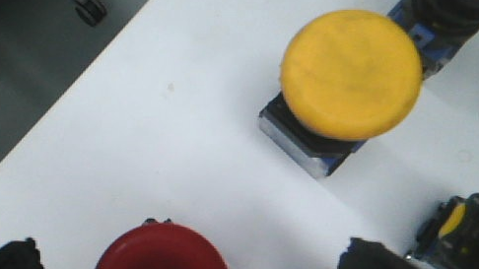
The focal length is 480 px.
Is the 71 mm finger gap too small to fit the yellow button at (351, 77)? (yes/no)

No.

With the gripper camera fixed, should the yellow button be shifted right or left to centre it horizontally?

Left.

